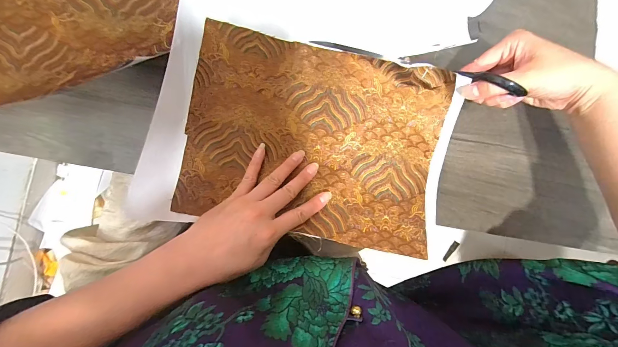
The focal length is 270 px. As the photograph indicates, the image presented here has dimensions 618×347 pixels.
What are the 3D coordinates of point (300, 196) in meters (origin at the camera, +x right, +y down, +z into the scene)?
(-0.010, 0.028, 0.325)

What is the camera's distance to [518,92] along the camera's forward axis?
282 mm

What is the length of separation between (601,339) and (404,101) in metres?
0.288

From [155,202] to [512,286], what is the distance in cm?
39.8

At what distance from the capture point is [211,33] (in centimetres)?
31.6

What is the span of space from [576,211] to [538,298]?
0.170 metres

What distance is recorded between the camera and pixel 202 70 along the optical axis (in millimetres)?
313

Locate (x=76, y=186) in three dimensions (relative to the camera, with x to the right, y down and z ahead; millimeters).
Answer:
(-840, 45, 988)

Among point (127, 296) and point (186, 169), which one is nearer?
point (127, 296)

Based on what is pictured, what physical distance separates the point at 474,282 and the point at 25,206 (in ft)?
3.913

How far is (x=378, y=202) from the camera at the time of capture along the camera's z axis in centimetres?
32.8

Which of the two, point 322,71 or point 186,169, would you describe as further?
point 322,71

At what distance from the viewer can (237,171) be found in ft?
1.056

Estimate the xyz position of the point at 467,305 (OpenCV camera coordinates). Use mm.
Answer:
(194, 161, 334)

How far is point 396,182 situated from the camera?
337 mm

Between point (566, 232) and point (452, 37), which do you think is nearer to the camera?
point (452, 37)

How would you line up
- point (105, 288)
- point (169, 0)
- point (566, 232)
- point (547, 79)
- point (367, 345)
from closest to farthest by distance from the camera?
point (367, 345) < point (105, 288) < point (547, 79) < point (169, 0) < point (566, 232)

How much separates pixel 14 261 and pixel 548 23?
139.9 cm

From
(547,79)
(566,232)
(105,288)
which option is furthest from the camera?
(566,232)

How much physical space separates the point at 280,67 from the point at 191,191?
17.7cm

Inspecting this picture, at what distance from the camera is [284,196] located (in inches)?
11.65

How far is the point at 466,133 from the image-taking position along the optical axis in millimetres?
356

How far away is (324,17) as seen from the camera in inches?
14.08
